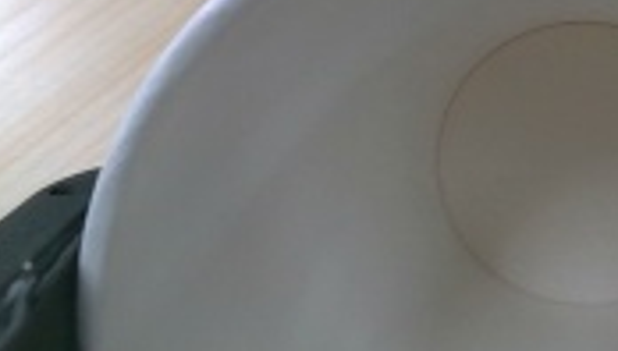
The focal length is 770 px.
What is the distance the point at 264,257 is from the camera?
0.293ft

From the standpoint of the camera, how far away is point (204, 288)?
8.5cm

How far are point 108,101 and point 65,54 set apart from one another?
0.088 ft

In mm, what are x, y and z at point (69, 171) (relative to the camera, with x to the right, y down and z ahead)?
(-69, -1, 241)

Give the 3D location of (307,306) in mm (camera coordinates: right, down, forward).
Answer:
(0, 16, 94)

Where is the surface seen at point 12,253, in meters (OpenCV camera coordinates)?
(-0.026, 0.007, 0.074)

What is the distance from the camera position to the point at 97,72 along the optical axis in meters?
0.265

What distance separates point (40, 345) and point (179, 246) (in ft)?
0.051

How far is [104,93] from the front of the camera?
259 mm

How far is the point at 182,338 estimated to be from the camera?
0.276 feet

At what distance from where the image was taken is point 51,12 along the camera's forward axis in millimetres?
282

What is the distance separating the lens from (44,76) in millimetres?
264

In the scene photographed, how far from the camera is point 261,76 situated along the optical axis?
7.6 centimetres

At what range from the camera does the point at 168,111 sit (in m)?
0.071
